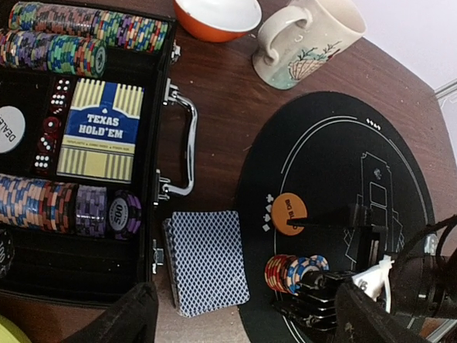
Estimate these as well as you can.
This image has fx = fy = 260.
[request] Would the mug have to move rightward in the picture to reach its centre?
A: no B: yes
[reply] A: no
[request] Which gripper side, right or left, should face away from the orange disc marked BIG BLIND for a sideways push, as the camera sees it?
A: left B: right
[reply] A: left
